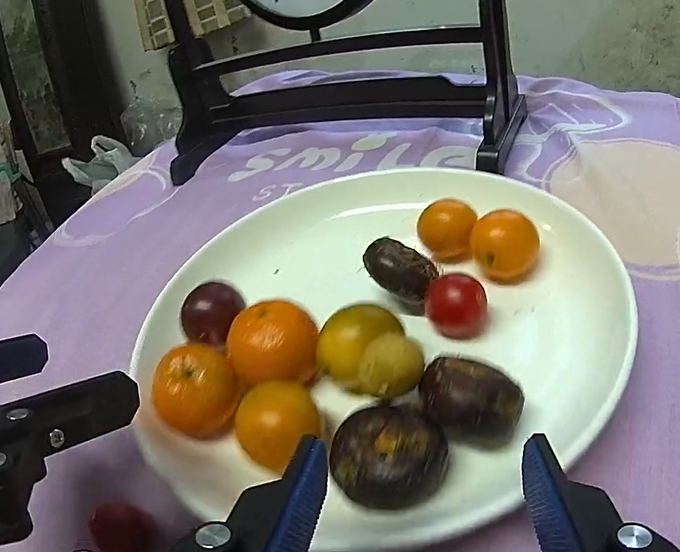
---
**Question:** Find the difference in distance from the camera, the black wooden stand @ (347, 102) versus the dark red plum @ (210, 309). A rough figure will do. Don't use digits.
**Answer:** Two hundred four millimetres.

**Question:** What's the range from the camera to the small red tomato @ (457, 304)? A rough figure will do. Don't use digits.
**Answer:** Two hundred fourteen millimetres.

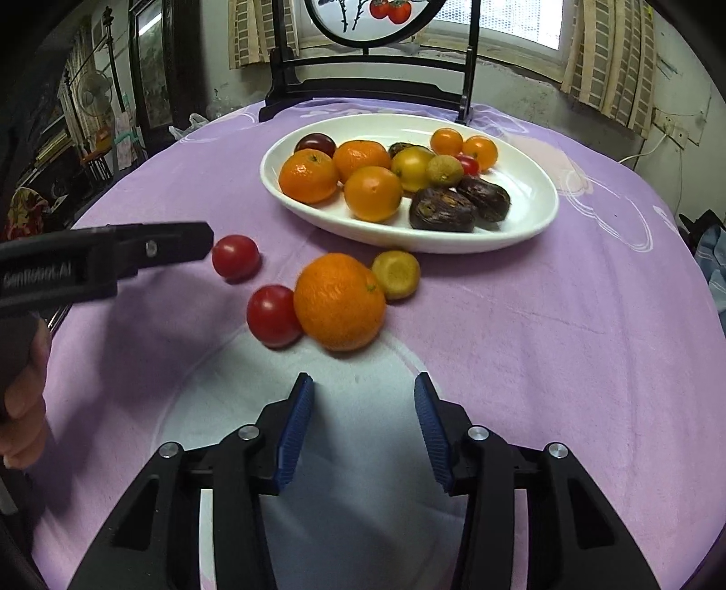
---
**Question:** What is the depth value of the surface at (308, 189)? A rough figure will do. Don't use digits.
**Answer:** One hundred seventy-six millimetres.

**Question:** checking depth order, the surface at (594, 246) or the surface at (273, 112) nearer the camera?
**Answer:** The surface at (594, 246).

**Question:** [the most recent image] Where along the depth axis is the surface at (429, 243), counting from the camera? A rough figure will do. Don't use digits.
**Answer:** One hundred thirty-nine millimetres.

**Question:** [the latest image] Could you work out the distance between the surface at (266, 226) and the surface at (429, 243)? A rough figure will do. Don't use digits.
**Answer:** One hundred twenty-six millimetres.

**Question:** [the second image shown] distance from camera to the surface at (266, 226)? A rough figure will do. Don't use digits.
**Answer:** One hundred ninety-seven millimetres.

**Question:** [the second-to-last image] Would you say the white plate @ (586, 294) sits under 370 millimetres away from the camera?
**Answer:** Yes.

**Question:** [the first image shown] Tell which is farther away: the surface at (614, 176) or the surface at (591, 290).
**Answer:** The surface at (614, 176).

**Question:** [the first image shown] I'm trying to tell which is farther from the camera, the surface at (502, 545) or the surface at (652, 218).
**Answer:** The surface at (652, 218).

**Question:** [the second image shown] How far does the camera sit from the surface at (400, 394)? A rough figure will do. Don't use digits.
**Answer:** One hundred twenty-five millimetres.

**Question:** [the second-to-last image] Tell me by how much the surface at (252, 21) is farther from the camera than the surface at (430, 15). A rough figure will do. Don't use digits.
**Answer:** One hundred ninety-nine millimetres.

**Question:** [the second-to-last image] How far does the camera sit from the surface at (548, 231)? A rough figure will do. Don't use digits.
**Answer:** Two hundred fifty millimetres.

